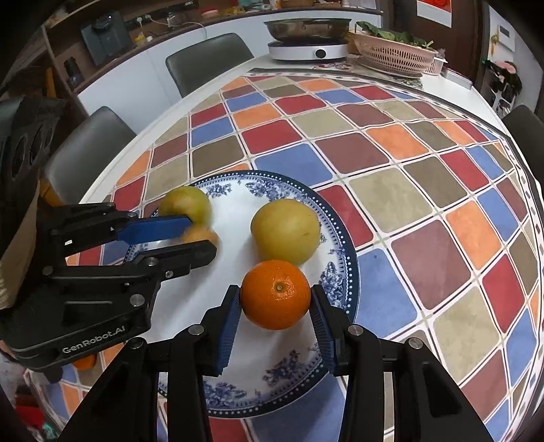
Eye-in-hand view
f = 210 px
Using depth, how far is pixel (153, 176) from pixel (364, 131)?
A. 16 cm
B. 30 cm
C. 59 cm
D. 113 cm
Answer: B. 30 cm
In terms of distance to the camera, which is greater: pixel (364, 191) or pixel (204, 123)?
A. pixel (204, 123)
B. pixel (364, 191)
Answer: A. pixel (204, 123)
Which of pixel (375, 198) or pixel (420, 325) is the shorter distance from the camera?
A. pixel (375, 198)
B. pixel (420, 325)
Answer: B. pixel (420, 325)
